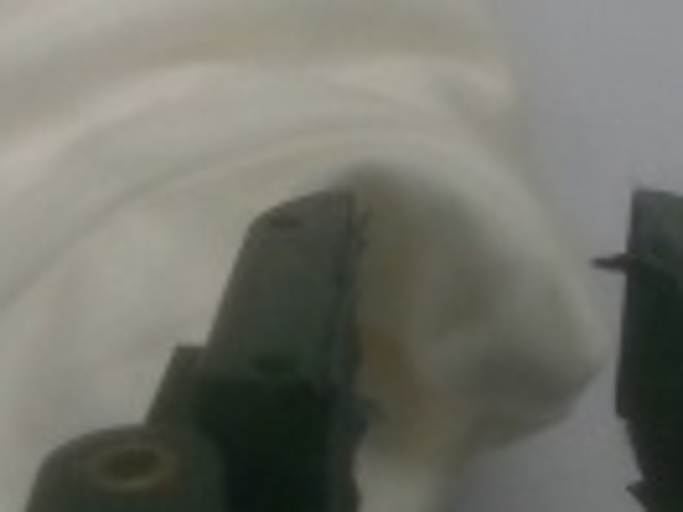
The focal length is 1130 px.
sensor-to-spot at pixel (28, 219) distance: 15cm
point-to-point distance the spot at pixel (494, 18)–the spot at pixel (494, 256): 9cm
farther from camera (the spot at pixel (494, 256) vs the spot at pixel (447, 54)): the spot at pixel (447, 54)
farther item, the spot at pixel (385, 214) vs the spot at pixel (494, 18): the spot at pixel (494, 18)
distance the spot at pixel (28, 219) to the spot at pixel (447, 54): 7cm
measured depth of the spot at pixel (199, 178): 15cm
